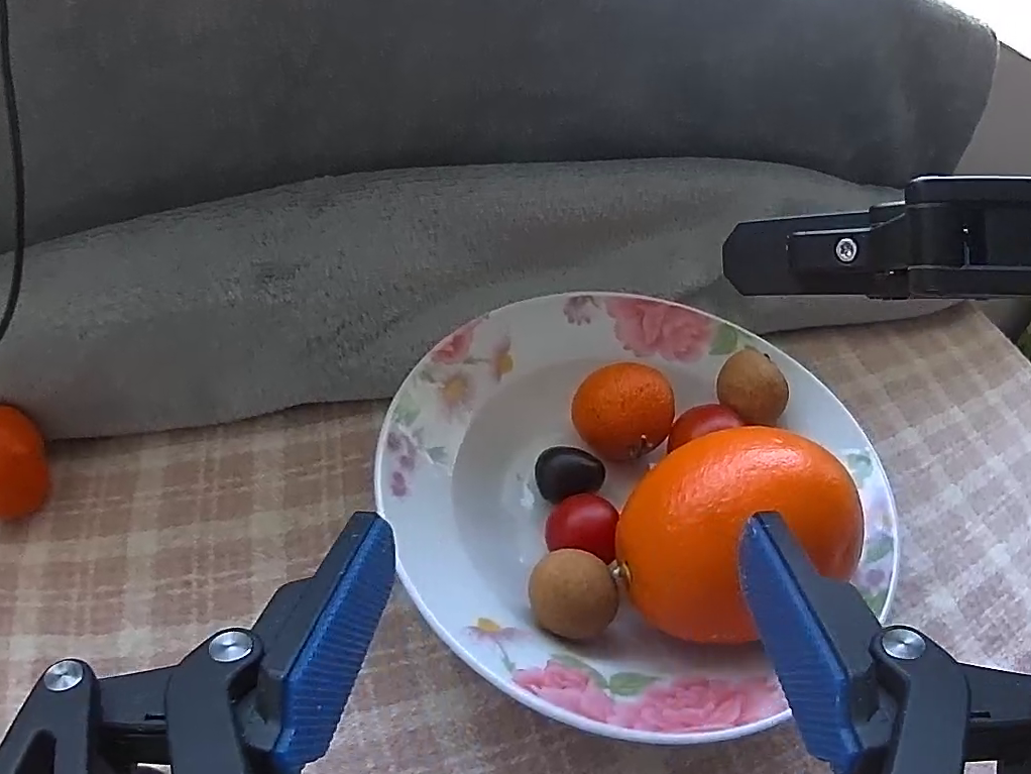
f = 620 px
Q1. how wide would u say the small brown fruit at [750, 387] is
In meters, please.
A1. about 0.03m

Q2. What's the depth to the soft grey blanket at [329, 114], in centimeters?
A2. about 21cm

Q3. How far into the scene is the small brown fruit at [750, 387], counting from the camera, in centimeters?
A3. about 23cm

